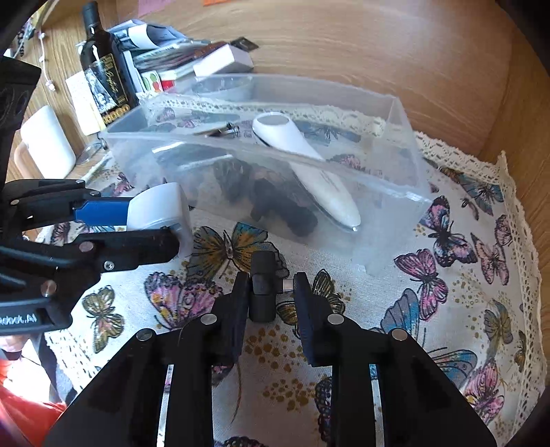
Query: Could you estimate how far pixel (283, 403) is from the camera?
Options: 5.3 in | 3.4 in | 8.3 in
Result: 3.4 in
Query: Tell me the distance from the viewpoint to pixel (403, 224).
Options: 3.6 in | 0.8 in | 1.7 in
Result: 3.6 in
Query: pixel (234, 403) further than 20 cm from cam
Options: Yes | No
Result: No
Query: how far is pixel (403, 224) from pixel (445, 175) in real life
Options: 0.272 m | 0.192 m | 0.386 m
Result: 0.192 m
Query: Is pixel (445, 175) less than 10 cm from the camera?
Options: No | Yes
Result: No
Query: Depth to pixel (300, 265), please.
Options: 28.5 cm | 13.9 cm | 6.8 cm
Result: 13.9 cm
